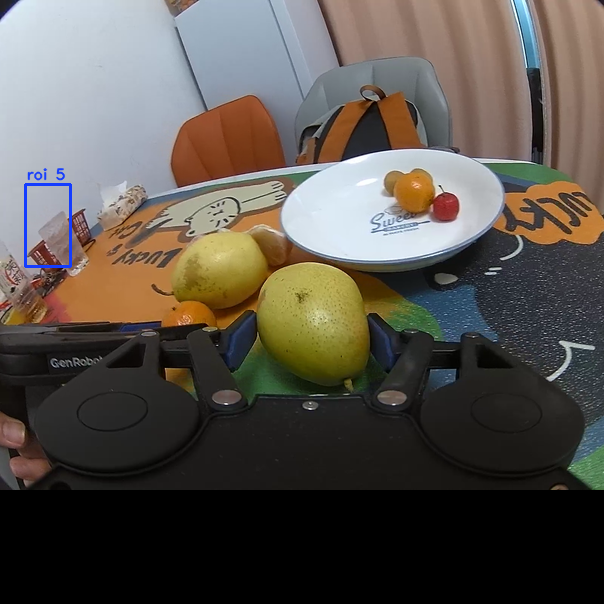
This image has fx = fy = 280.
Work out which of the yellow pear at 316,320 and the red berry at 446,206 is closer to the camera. the yellow pear
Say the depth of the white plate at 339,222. about 27.9 centimeters
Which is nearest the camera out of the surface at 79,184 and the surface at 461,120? the surface at 79,184
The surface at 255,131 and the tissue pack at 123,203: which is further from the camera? the surface at 255,131
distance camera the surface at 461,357 about 7.4 centimeters
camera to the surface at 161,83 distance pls about 92.4 centimeters
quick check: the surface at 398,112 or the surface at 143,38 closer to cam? the surface at 398,112
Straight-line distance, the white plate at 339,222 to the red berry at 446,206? about 10.4 centimeters
